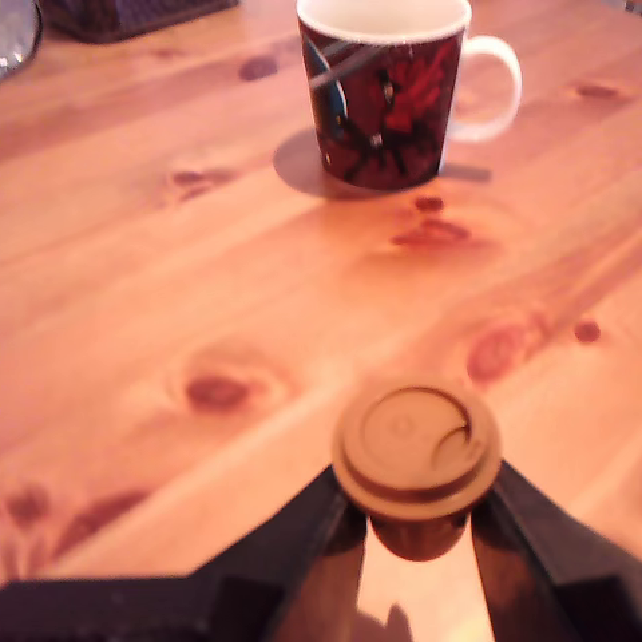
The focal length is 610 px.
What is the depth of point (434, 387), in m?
0.11
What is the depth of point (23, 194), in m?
0.31
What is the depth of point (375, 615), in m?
0.17
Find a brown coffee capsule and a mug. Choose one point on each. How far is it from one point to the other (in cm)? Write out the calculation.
Brown coffee capsule: at (417, 455), depth ≈ 10.5 cm
Mug: at (381, 59), depth ≈ 26.3 cm
Offset in the image plane ≈ 13.6 cm
Depth offset = 26.3 - 10.5 = 15.8 cm
Straight-line distance = √(offset in the image plane² + depth offset²) = √(13.6² + 15.8²) = 20.8 cm
